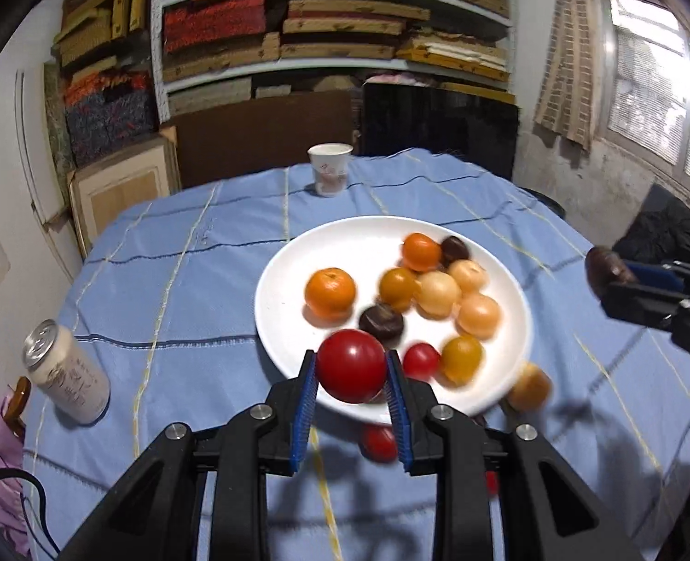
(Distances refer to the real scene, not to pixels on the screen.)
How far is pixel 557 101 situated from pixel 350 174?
4.506 ft

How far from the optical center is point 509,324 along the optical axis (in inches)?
9.19

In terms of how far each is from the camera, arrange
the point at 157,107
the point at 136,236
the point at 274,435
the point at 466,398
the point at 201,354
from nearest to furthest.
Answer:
the point at 274,435 < the point at 466,398 < the point at 201,354 < the point at 136,236 < the point at 157,107

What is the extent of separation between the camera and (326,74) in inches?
44.03

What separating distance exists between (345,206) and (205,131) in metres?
1.01

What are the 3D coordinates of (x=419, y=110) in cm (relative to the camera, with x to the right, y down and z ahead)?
(35.3, -81.9, 115.4)

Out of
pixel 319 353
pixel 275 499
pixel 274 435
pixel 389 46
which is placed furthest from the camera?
pixel 389 46

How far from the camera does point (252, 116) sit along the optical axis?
1.07m

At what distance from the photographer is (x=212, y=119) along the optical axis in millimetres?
1017

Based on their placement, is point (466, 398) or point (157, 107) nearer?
point (466, 398)

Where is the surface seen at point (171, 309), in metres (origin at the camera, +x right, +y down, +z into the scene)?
(-0.198, 0.031, 0.277)

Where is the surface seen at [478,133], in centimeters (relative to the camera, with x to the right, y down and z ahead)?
(73.1, -82.3, 129.4)

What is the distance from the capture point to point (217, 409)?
195mm

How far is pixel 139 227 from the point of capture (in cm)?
42.7

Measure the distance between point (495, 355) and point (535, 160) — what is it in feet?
5.68

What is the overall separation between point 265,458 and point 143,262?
0.40 m

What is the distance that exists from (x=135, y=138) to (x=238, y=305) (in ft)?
4.44

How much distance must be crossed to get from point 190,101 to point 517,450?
146.9 centimetres

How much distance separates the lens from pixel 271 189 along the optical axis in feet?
1.70

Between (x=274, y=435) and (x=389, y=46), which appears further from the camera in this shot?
(x=389, y=46)

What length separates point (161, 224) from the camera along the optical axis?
1.425 ft

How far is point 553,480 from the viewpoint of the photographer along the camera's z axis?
0.04m

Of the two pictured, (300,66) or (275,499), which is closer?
(275,499)
